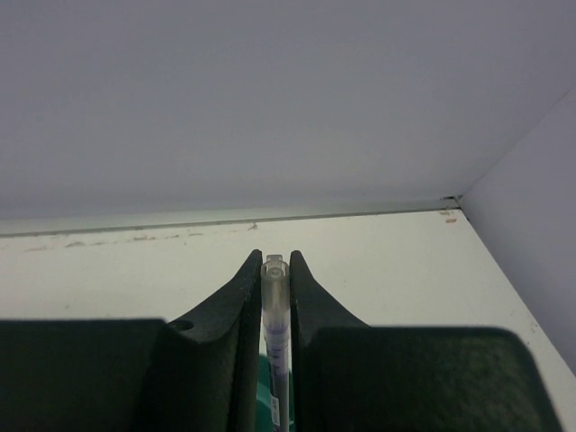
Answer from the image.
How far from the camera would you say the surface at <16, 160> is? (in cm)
Seen from the camera, the surface at <16, 160> lies at a depth of 37.7 cm.

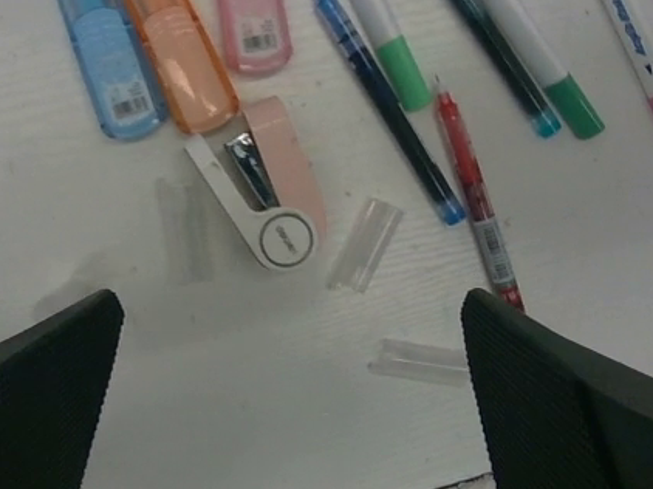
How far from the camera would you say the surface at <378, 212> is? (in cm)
Seen from the camera, the surface at <378, 212> lies at a depth of 26.4 cm.

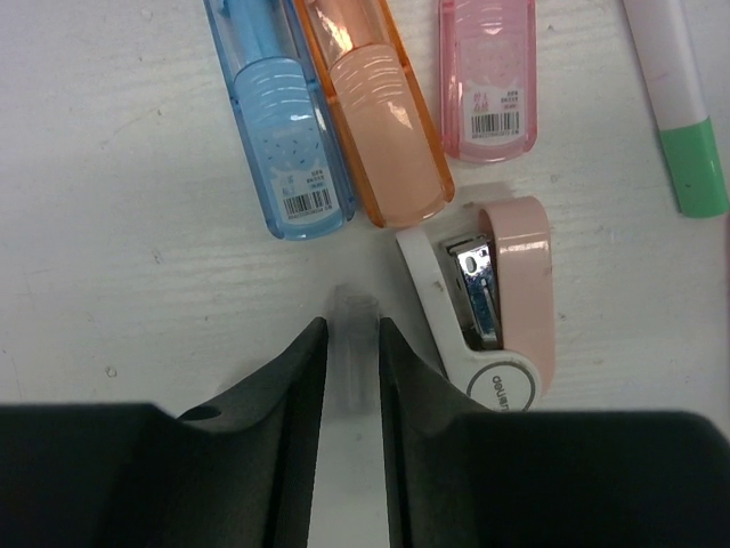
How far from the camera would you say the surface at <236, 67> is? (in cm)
Seen from the camera, the surface at <236, 67> lies at a depth of 11.7 cm.

